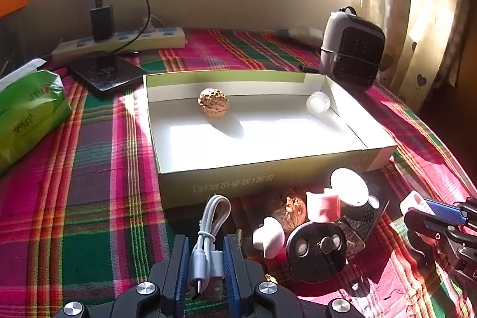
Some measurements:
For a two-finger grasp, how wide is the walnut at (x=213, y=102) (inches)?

It's about 1.0 inches across.

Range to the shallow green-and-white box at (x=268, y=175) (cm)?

I'd say 16.4 centimeters.

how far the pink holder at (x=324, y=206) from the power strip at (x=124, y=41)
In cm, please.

Roughly 41.1 centimeters in a straight line.

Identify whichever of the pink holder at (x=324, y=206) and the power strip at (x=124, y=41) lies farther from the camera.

the power strip

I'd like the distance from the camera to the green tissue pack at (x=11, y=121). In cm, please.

I'd estimate 17.3 centimeters.

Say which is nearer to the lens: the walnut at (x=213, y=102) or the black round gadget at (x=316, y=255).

That's the black round gadget.

